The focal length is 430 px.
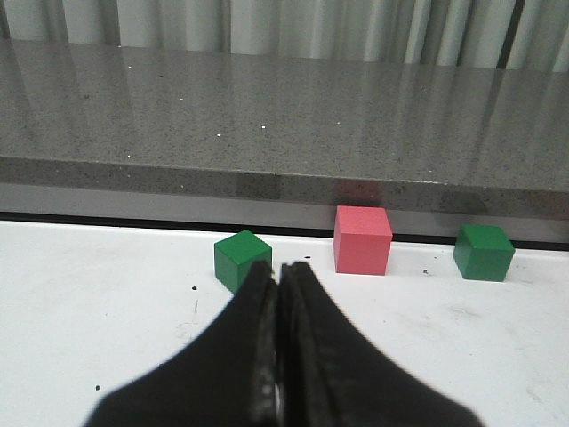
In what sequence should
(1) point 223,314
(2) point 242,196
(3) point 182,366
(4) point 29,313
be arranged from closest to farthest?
(3) point 182,366, (1) point 223,314, (4) point 29,313, (2) point 242,196

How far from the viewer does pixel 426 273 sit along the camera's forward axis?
535mm

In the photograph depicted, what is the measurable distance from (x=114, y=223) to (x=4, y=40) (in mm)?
776

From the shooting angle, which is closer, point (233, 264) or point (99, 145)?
point (233, 264)

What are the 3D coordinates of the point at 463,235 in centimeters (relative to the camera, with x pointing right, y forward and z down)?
(21.9, 53.7, 5.1)

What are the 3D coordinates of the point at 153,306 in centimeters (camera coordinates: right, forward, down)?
(-14.0, 46.6, 12.0)

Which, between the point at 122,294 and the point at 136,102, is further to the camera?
the point at 136,102

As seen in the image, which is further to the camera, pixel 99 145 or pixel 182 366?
pixel 99 145

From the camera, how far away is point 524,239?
1.900ft

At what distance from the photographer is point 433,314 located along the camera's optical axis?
0.48 meters

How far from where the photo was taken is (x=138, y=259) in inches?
20.91

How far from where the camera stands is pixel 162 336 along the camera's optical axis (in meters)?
0.43

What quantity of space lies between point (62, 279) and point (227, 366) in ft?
1.63

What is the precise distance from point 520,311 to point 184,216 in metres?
0.42

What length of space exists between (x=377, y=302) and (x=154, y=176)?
12.23 inches

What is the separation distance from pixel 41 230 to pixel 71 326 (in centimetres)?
18.9

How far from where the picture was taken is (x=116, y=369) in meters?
0.40

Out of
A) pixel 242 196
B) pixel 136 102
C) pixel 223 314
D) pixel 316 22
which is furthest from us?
pixel 316 22

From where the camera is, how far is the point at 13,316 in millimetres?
445

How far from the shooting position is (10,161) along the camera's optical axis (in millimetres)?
547

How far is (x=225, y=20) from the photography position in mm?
1094

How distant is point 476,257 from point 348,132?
26.4cm

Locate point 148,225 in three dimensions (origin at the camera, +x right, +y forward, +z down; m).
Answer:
(-0.186, 0.593, 0.043)
